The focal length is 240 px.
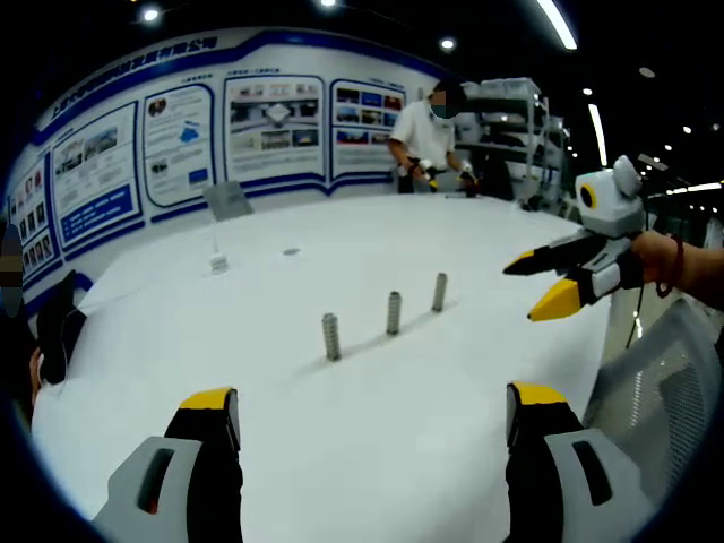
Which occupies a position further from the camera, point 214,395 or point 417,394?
point 417,394

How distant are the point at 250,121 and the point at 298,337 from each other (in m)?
2.154

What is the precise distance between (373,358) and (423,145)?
5.080ft

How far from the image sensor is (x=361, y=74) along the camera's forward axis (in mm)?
1869

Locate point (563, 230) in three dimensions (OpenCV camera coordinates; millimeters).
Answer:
(994, -238, 895)

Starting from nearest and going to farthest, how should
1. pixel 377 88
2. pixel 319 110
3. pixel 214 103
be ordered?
pixel 214 103 → pixel 319 110 → pixel 377 88

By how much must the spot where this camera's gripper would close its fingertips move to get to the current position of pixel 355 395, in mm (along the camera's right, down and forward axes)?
(-15, 57, 99)

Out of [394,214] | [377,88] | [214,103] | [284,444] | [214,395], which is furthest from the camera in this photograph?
[377,88]

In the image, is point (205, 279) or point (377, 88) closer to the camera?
point (205, 279)

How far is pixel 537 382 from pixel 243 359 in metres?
0.346

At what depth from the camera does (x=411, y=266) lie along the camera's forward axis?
47.5 cm

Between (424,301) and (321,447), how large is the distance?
260mm

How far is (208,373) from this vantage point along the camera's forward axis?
0.218 metres

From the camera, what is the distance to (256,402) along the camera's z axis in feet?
0.645

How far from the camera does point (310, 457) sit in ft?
0.497

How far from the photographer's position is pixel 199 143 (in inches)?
55.96

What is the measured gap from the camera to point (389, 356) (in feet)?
0.857

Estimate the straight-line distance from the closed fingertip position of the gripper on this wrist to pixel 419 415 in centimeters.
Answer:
11.1

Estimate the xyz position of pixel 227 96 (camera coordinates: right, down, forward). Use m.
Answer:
(-1.200, -1.552, 1.353)

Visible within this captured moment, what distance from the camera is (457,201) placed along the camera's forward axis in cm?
126.1

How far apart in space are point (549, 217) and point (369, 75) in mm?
2269

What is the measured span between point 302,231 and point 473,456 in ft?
2.236

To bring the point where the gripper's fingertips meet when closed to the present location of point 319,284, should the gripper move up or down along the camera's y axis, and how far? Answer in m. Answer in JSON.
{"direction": "up", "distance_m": 0.046}

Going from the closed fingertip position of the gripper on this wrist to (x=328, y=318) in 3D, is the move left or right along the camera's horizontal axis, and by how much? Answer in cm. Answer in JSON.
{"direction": "left", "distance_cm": 4.2}

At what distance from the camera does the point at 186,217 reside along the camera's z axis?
1644 mm

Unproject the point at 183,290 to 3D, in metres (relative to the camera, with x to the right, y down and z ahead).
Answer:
(-0.371, 0.026, 0.380)

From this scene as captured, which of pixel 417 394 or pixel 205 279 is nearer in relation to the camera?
pixel 417 394
